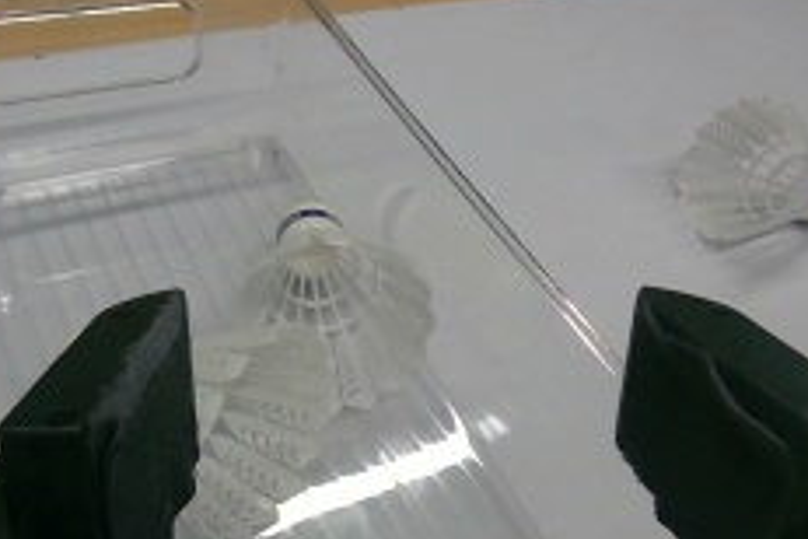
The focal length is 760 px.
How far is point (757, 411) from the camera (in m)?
0.08
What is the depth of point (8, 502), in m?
0.07
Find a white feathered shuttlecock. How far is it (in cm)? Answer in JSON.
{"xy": [257, 481], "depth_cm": 23.9}
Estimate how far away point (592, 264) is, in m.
0.33
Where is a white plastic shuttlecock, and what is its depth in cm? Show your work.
Location: (757, 180)
Edge pixels: (710, 123), (788, 222)
Apparent size = √((788 - 710)² + (222 - 123)²) = 126 px
Real size ≈ 5.8 cm
Distance = focal length × real size / apparent size = 760 × 5.8 / 126 = 35.0 cm
